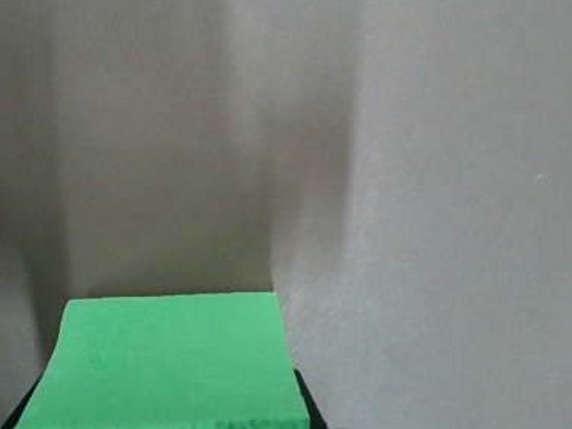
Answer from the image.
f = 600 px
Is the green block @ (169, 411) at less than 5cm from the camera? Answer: no
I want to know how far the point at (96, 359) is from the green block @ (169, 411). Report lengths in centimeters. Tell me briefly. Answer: Measured in 3D, the distance from the point at (96, 359) to the green block @ (169, 411) is 2.8cm.
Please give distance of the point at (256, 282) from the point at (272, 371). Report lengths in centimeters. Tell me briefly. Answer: The straight-line distance between the point at (256, 282) and the point at (272, 371) is 4.4cm.
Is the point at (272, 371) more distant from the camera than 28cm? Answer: no
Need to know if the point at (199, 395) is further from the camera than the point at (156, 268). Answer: no
